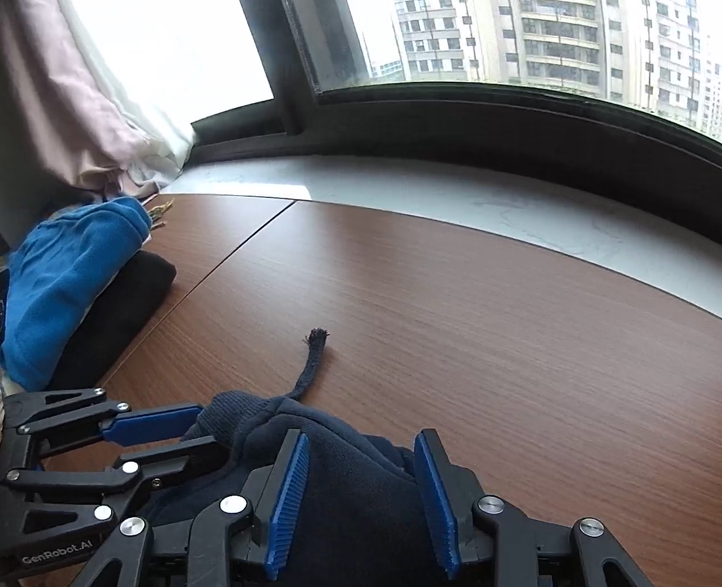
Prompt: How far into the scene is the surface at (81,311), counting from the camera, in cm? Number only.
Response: 21.5

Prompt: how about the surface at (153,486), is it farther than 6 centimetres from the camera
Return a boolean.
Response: true

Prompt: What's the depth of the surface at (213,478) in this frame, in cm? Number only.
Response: 13.7

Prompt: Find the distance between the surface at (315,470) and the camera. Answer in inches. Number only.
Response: 4.8

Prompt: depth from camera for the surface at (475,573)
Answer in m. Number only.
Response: 0.056

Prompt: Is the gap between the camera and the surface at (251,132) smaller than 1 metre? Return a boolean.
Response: true

